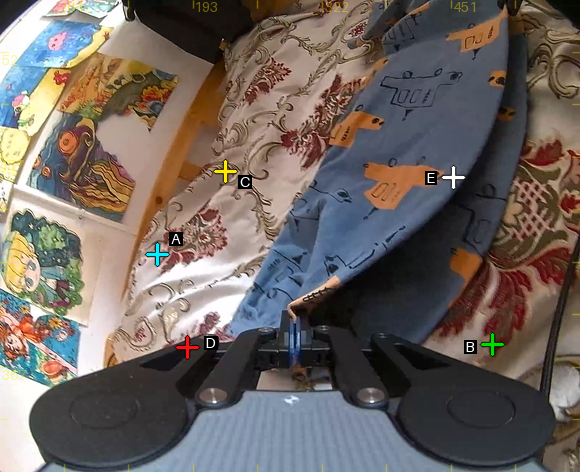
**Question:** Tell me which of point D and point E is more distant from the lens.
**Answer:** point E

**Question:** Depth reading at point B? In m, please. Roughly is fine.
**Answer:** 0.10 meters

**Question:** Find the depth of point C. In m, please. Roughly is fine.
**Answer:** 0.50 meters

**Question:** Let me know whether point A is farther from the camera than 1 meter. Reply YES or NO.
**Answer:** NO

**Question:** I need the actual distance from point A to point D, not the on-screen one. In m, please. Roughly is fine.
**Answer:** 0.48 meters

